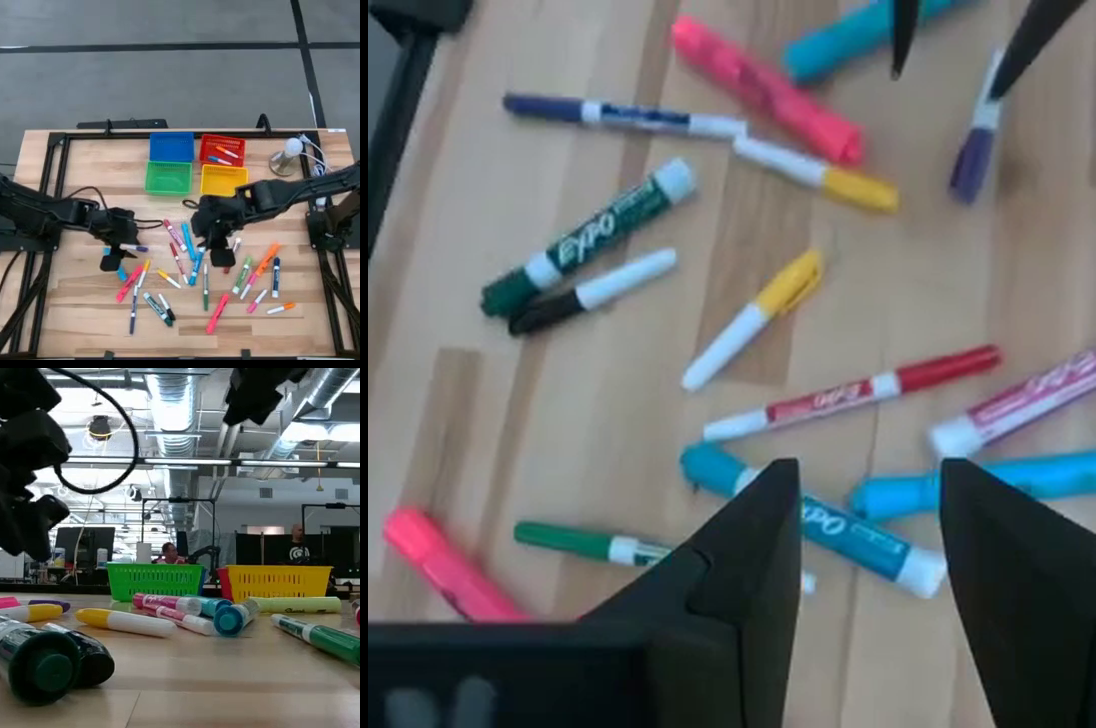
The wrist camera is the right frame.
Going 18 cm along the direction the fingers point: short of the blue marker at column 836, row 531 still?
no
